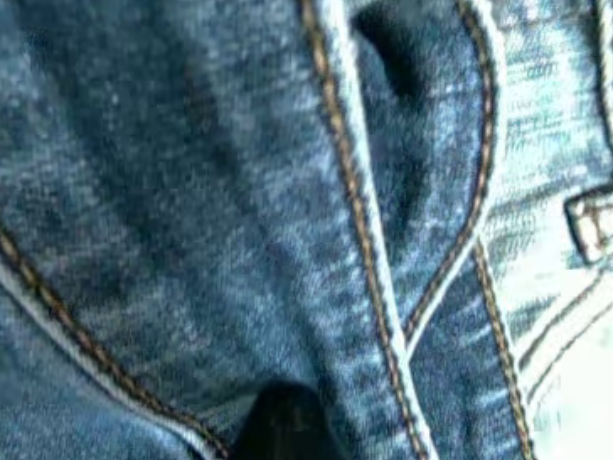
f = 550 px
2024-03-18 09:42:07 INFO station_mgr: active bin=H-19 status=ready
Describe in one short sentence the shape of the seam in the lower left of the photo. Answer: It is a long, gently curving line.
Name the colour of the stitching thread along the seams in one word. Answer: Brown
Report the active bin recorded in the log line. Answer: Bin H-19
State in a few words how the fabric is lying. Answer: Overlapping, with soft creases
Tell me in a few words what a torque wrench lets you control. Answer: How tightly a bolt is turned
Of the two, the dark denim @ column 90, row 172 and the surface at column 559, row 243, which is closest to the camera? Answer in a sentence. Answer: Looking at the dark denim @ column 90, row 172 and the surface at column 559, row 243, what sits nearer the lens is the dark denim @ column 90, row 172.
